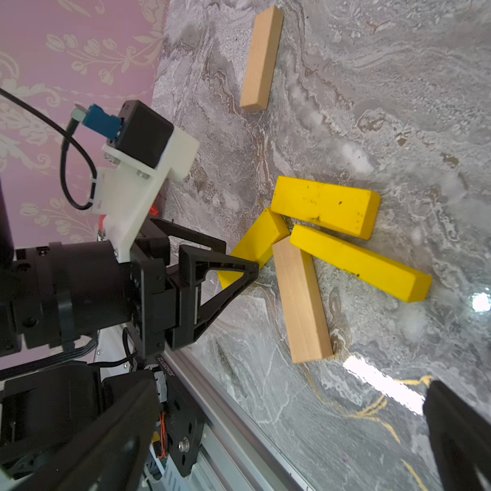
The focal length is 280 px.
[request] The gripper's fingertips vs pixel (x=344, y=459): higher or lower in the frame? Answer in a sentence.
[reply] In the frame, the gripper's fingertips appear higher than pixel (x=344, y=459).
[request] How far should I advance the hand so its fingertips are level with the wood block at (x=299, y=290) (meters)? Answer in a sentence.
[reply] Counting only the direction the gripper points, the wood block at (x=299, y=290) is ahead of the jaw tips by 0.110 meters.
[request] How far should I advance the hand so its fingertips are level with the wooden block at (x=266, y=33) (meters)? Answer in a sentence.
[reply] Counting only the direction the gripper points, the wooden block at (x=266, y=33) is ahead of the jaw tips by 0.264 meters.
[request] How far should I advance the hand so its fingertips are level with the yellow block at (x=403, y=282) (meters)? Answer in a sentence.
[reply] Counting only the direction the gripper points, the yellow block at (x=403, y=282) is ahead of the jaw tips by 0.058 meters.
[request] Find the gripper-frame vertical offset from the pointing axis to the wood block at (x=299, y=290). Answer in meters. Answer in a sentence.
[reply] The gripper's vertical error to the wood block at (x=299, y=290), expressed in its own frame, is 0.038 meters down.
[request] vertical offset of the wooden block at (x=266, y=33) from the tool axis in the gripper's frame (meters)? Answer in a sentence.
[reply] The gripper's vertical error to the wooden block at (x=266, y=33), expressed in its own frame, is 0.137 meters up.
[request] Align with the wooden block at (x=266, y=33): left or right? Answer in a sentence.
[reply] Compared with the jaws, the wooden block at (x=266, y=33) is off to the left.
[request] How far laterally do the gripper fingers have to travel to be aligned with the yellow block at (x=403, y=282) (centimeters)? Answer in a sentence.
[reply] The side offset from the fingertips to the yellow block at (x=403, y=282) works out to 6.0 centimeters to the right.
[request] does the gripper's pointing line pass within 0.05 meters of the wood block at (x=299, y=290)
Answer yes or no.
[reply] yes
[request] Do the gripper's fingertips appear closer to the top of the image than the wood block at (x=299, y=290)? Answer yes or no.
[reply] No.
